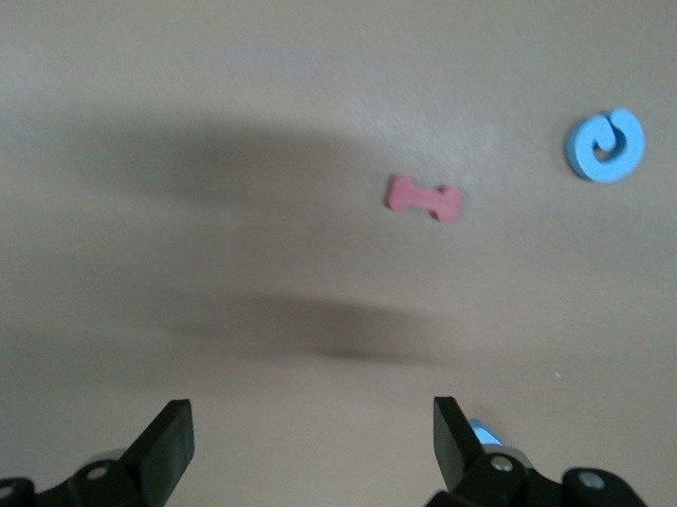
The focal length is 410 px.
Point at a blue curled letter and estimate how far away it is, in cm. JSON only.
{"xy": [615, 131], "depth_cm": 18.9}
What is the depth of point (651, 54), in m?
0.186
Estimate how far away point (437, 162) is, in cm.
19.5
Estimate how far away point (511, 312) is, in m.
0.214
